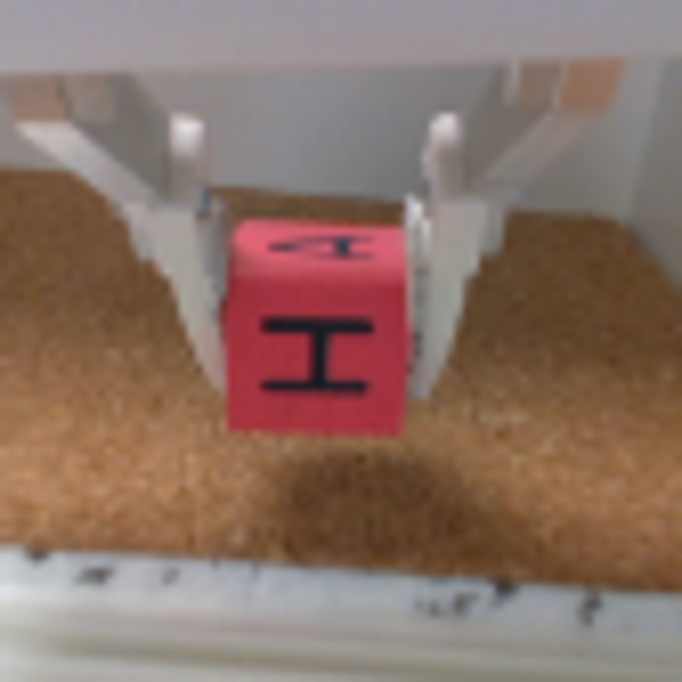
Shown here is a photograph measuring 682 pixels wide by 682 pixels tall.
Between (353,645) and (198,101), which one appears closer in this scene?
(353,645)

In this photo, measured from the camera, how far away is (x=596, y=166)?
1.503ft

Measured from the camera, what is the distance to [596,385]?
10.67 inches

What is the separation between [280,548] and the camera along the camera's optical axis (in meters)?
0.186

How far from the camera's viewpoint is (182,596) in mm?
179

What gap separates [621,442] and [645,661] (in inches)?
2.84

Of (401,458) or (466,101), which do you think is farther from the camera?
(466,101)

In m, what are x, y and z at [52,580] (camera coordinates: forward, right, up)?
(0.179, -0.061, -0.050)

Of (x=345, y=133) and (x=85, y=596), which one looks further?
(x=345, y=133)

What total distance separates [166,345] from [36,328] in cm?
4.1

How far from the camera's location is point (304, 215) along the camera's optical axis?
41.5 centimetres

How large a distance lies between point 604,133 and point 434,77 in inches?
3.76

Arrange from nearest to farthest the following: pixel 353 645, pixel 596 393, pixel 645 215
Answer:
pixel 353 645 → pixel 596 393 → pixel 645 215

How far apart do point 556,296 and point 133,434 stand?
19.1 centimetres

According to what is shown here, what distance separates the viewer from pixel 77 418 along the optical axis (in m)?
0.225

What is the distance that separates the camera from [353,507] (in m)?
0.201

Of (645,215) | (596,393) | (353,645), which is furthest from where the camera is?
(645,215)

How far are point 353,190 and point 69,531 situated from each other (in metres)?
0.306

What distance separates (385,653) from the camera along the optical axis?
0.574 ft

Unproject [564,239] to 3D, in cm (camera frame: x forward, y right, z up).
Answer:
(42.1, 10.6, 5.1)

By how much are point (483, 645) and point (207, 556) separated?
0.061m

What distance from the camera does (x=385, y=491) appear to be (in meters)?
0.207

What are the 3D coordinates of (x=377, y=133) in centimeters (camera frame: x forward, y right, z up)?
(44.9, 1.5, 11.0)
